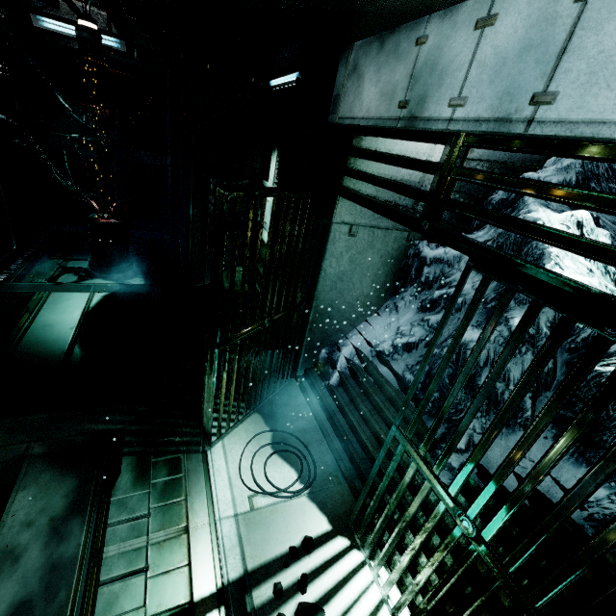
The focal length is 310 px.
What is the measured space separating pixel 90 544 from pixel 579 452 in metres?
4.31

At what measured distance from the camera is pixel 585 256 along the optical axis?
1363mm

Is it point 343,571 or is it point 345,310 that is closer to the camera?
point 343,571

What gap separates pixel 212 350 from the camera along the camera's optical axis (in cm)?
298

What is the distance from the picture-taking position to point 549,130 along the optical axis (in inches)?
55.6

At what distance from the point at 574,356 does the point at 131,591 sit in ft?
13.9

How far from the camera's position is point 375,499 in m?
2.80

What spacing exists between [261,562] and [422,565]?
4.90 ft

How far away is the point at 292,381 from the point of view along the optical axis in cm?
504

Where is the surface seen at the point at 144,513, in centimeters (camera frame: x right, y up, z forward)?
(-158, -199, 298)

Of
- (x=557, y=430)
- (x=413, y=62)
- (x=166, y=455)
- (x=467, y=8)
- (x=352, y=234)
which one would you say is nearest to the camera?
(x=467, y=8)

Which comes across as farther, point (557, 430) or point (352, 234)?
point (352, 234)

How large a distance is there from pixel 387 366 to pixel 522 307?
1842mm

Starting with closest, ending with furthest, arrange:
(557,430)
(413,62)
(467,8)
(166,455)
(467,8)
(413,62)
(557,430)
(166,455)

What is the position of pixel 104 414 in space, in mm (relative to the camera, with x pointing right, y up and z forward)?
(-2538, -1326, 3840)

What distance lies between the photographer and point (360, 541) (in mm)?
3043

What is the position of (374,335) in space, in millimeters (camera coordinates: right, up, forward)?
(1036, -425, 4770)

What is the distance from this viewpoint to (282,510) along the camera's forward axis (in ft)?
10.7

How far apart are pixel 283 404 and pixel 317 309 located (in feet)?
4.91

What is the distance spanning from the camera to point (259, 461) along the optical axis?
12.1 ft

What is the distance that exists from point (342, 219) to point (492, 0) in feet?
8.08

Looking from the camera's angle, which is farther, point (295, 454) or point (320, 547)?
point (295, 454)

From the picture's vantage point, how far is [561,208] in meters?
3.60
